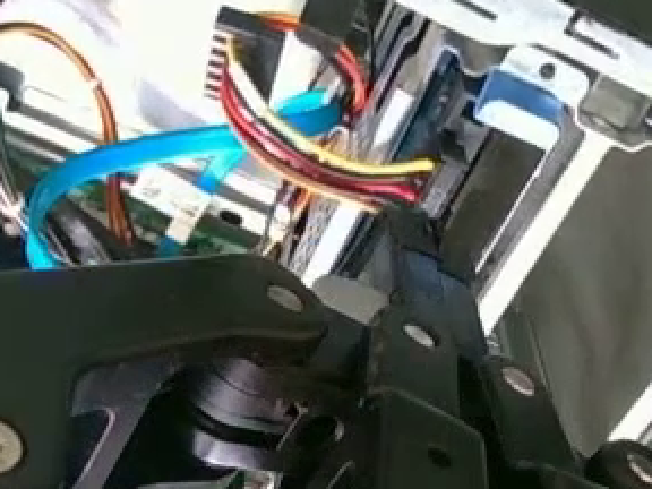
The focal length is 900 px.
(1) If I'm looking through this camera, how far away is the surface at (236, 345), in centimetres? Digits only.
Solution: 10.4
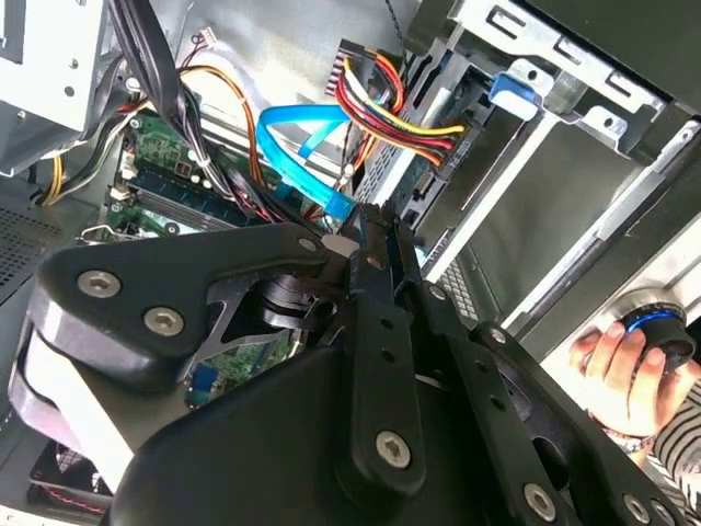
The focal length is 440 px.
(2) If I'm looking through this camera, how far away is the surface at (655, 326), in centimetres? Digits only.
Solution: 38.5
